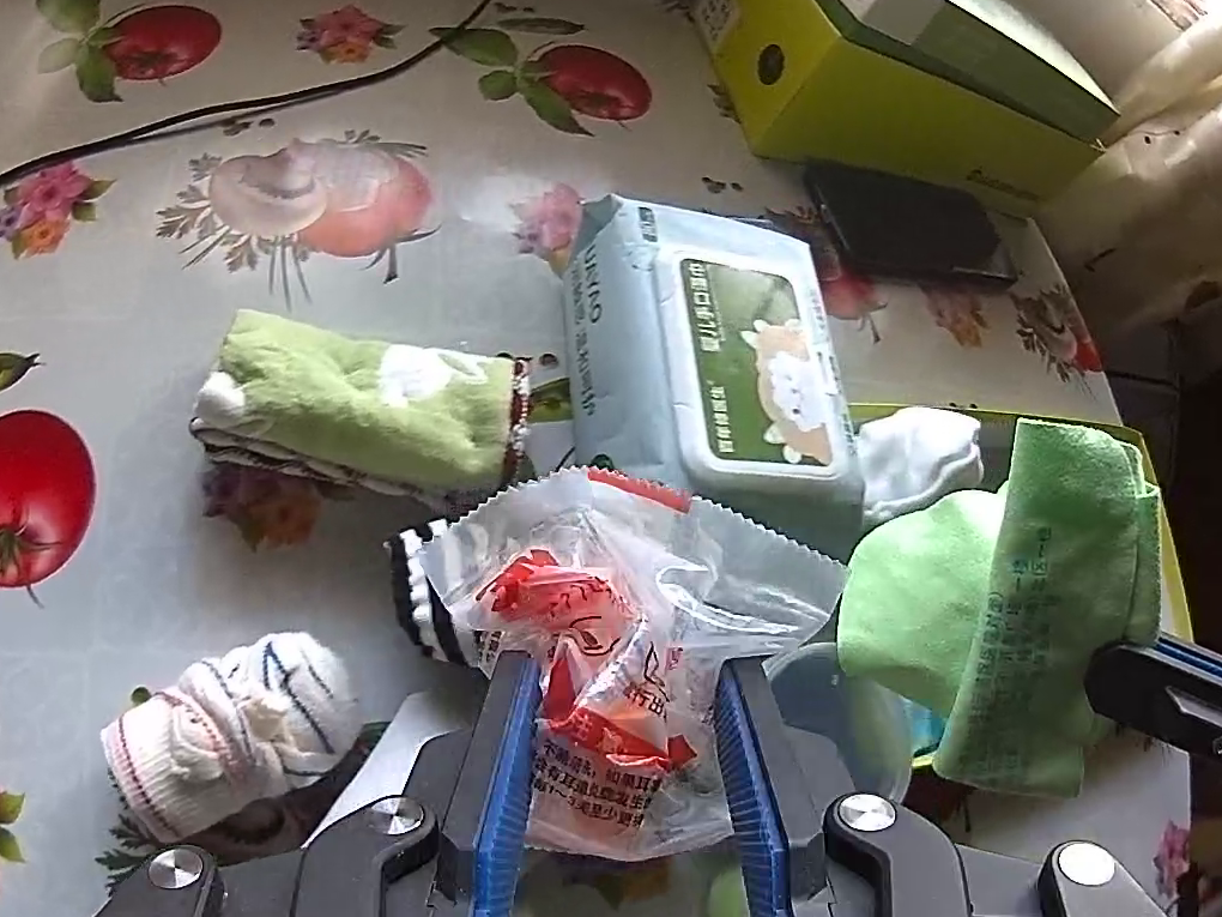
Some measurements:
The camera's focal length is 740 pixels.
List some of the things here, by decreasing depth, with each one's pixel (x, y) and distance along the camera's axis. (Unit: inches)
- black smartphone: [882, 225], 15.9 in
- yellow-green box: [998, 426], 13.9 in
- wet wipes package: [703, 360], 9.5 in

